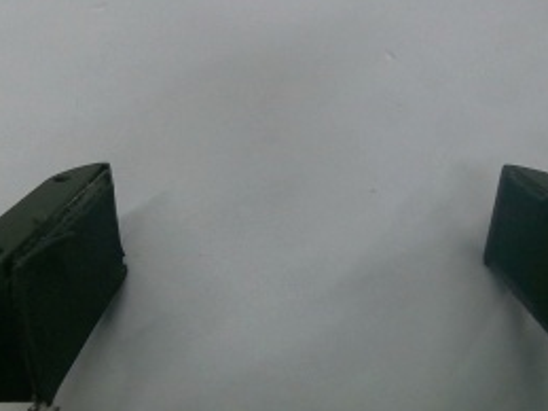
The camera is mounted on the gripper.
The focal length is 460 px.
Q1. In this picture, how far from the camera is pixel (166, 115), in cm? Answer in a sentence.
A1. Pixel (166, 115) is at a depth of 11.6 centimetres.

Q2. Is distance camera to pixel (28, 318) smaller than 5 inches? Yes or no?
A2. Yes

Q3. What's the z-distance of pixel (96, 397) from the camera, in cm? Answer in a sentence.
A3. Pixel (96, 397) lies at roughly 8.9 centimetres from the camera.

